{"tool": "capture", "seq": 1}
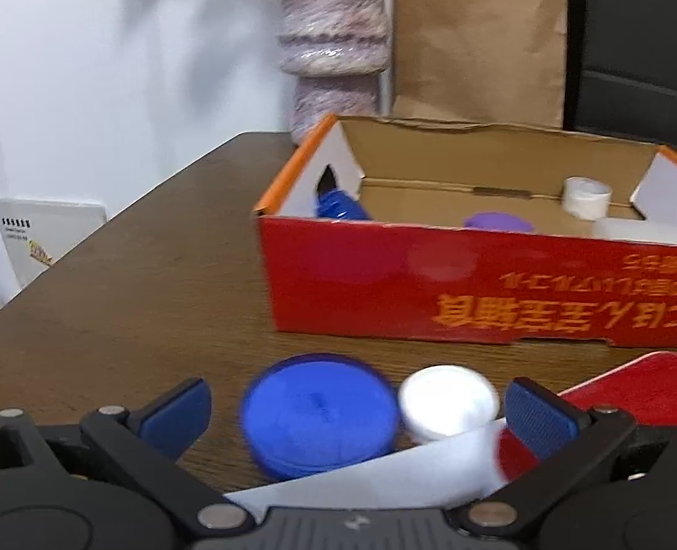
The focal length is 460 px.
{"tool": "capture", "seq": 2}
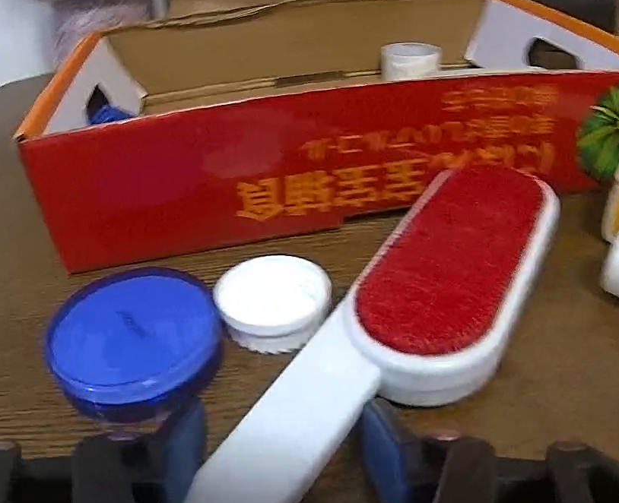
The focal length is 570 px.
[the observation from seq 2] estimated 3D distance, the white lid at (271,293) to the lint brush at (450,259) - 2.6 inches
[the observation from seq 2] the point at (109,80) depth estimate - 14.5 inches
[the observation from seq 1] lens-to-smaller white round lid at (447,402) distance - 7.3 inches
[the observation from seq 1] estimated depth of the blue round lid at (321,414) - 7.2 inches
